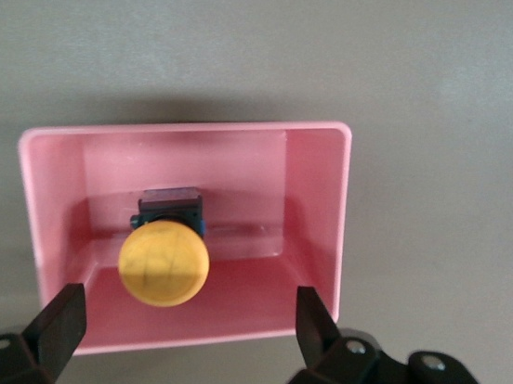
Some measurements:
Width of the yellow button greater than 2 centimetres? Reply YES or NO.
YES

Looking at this photo, what's the depth of the yellow button? I need it in cm. Roughly is fine.
15 centimetres

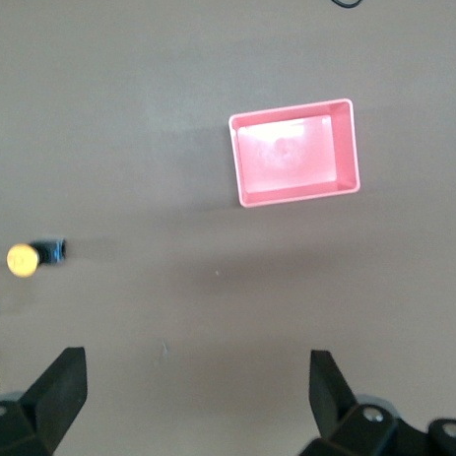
Looking at this photo, what's the depth of the yellow button seen at 22,258? I need it in cm. Roughly is fine.
46 centimetres

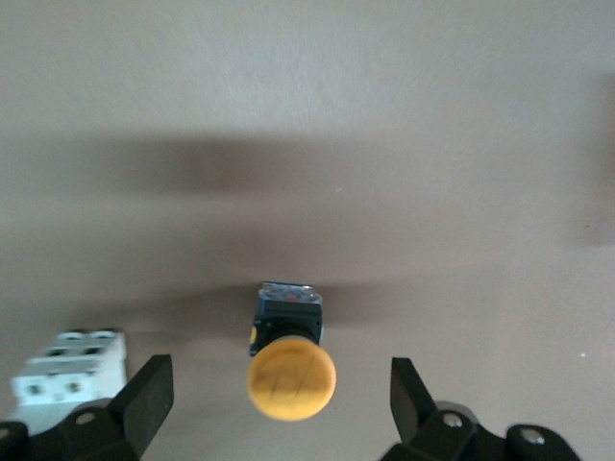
Looking at this photo, what's the depth of the yellow button seen at 291,374? I need it in cm. Roughly is fine.
15 centimetres

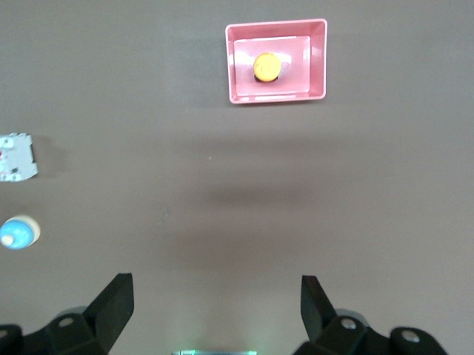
Looking at this photo, what's the depth of the yellow button? I need it in cm. Roughly is fine.
40 centimetres

